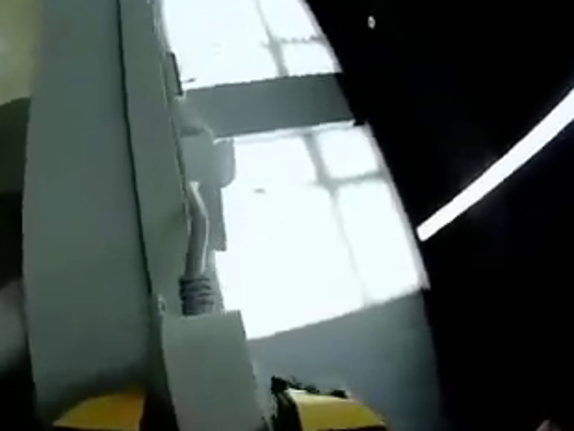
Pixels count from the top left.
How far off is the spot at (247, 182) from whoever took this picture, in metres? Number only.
3.08
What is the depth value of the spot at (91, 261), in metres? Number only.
0.11
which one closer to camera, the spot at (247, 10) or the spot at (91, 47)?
spot at (91, 47)
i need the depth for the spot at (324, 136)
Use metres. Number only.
3.40
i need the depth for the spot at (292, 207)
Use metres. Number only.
3.07
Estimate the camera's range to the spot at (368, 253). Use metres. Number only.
3.03
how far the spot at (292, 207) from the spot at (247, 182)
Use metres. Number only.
0.40
